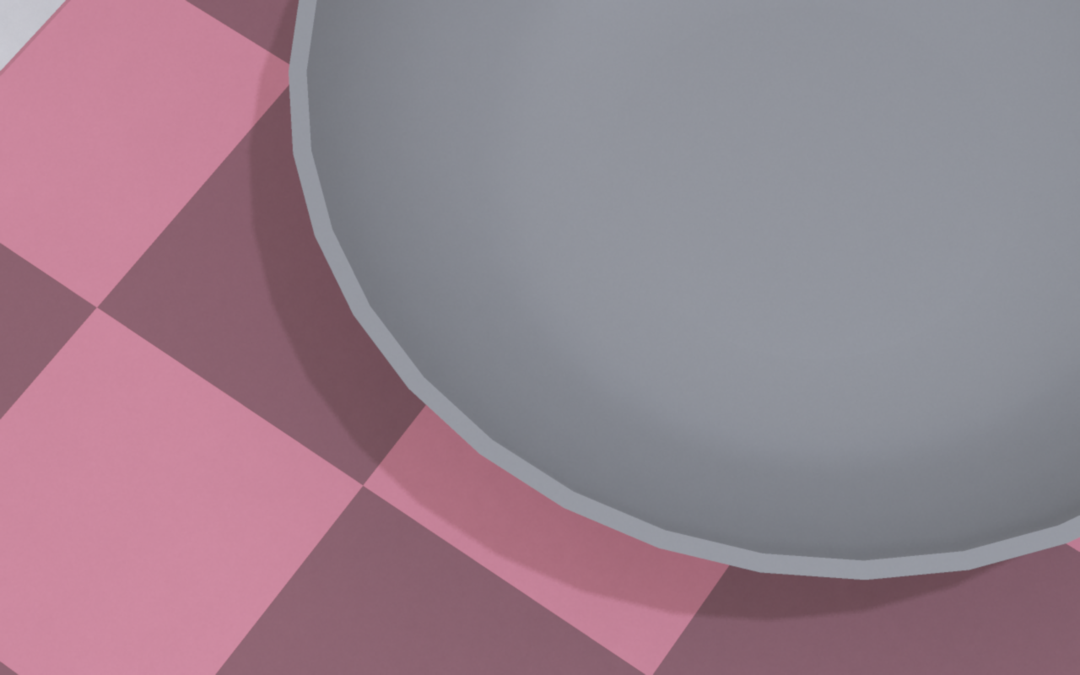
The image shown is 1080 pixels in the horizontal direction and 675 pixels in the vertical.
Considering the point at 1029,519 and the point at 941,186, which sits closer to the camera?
the point at 1029,519

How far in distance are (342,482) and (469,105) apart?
0.236 ft

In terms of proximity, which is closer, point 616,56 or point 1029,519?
point 1029,519

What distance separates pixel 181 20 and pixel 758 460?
0.463ft

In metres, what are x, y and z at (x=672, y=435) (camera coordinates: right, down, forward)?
(0.022, 0.017, 0.382)

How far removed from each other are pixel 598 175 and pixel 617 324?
30mm

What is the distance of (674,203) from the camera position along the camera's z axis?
0.407m

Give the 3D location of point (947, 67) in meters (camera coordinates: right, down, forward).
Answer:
(0.075, -0.050, 0.418)

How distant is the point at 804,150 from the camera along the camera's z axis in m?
0.411

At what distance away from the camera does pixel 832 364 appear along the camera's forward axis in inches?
15.49

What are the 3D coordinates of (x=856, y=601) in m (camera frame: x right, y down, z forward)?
(0.053, 0.044, 0.380)

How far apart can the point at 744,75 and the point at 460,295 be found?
0.073m

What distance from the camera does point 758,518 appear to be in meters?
0.365

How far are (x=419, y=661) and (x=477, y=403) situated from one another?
4.6cm

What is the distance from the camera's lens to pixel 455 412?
1.146 feet

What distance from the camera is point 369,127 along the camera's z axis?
390 mm

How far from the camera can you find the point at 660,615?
379 mm

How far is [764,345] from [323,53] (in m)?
0.091

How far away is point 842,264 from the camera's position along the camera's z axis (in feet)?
1.318

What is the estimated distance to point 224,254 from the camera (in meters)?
0.409
